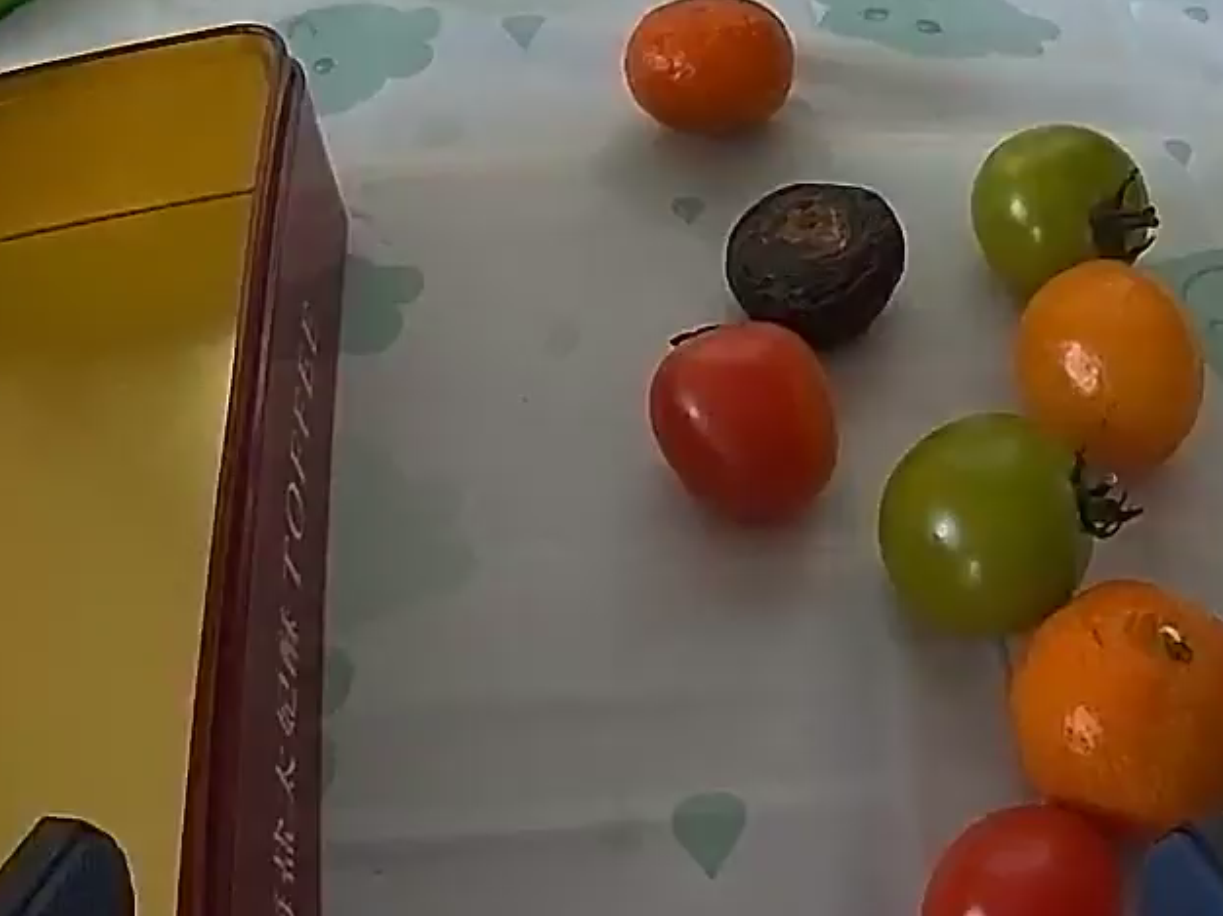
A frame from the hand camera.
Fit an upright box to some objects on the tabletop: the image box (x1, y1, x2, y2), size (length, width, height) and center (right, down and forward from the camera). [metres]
1. red tomato: [649, 322, 838, 525], [0.031, 0.026, 0.027], [0.022, -0.003, 0.208] m

